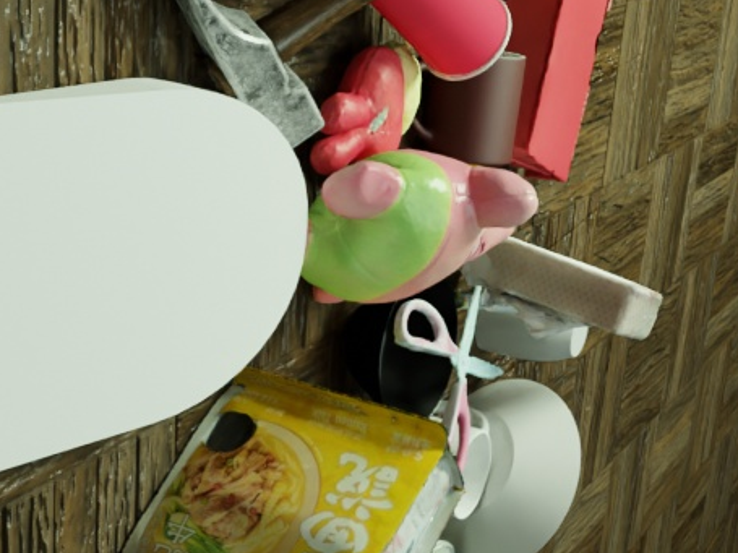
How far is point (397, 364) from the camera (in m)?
1.117
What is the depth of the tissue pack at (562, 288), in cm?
123.6
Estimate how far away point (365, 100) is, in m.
1.008
